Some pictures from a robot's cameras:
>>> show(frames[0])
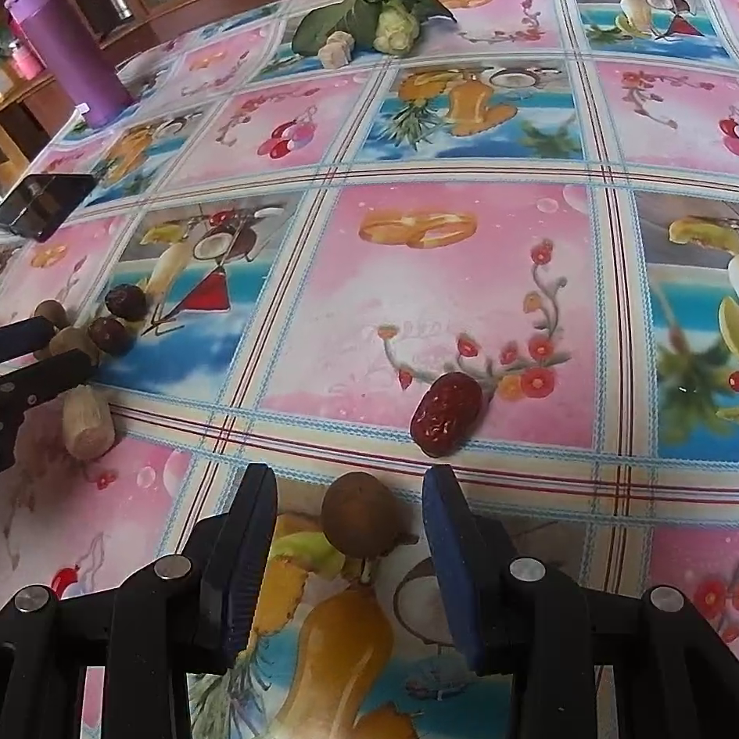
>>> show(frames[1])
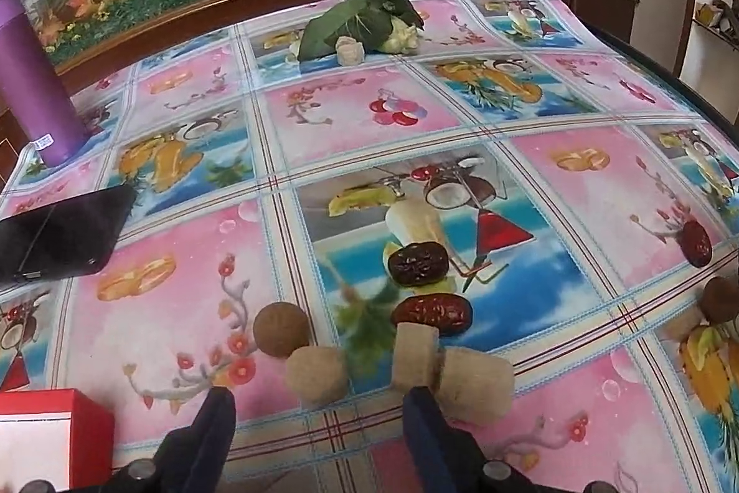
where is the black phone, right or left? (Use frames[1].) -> left
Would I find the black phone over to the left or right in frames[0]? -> left
